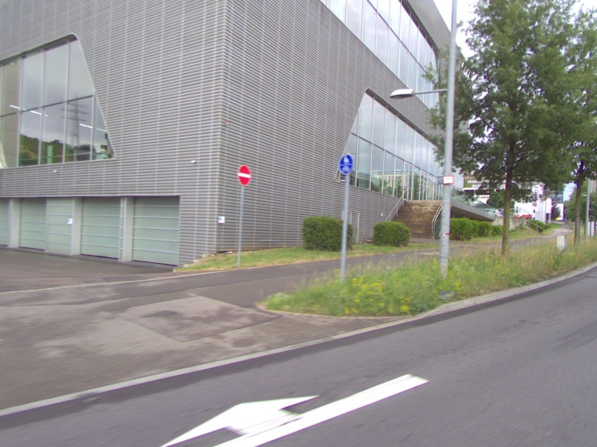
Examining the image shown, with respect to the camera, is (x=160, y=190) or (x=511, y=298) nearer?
(x=511, y=298)

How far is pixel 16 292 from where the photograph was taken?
7612 millimetres

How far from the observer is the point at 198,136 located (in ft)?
57.0

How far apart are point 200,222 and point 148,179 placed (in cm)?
368

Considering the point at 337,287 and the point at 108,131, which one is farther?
the point at 108,131

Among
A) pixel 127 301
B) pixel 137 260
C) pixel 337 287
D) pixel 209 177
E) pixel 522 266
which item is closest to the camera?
pixel 127 301

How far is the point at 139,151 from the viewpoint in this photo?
63.4 ft

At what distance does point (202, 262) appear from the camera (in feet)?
52.9

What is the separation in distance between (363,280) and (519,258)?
25.5 ft

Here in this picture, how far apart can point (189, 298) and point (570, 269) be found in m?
13.8

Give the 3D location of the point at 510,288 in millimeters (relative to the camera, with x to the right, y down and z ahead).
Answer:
(5046, 1513, 10730)

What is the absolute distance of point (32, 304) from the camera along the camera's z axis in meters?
6.95

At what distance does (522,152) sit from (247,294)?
12.7m

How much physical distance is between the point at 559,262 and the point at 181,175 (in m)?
14.4

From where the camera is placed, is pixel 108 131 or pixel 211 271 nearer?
pixel 211 271

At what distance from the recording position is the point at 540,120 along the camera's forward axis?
586 inches

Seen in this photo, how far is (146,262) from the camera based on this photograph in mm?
19489

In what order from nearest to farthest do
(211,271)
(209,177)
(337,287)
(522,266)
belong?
(337,287)
(211,271)
(522,266)
(209,177)

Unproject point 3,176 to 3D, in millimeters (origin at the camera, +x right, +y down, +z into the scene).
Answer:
(-18077, -2800, 25718)

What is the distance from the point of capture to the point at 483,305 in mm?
9031

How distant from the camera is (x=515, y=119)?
1315cm

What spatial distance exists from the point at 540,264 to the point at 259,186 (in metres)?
11.0

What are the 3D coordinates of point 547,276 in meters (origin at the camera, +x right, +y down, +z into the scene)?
(7.36, 1.52, 13.37)
